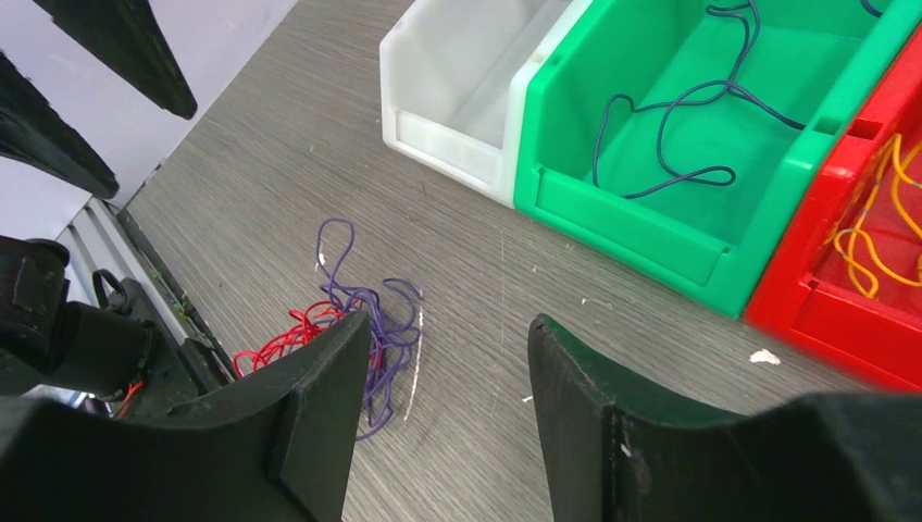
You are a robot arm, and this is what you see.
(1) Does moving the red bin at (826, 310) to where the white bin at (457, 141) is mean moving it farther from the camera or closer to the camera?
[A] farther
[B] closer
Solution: A
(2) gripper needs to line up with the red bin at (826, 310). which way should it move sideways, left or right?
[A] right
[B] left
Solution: A
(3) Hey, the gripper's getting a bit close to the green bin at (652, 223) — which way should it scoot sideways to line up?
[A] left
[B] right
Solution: B
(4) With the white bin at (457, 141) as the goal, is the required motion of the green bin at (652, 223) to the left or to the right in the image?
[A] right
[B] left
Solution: B
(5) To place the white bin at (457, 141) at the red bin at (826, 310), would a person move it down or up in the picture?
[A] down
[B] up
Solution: A
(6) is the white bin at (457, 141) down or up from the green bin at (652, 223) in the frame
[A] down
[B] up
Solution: B
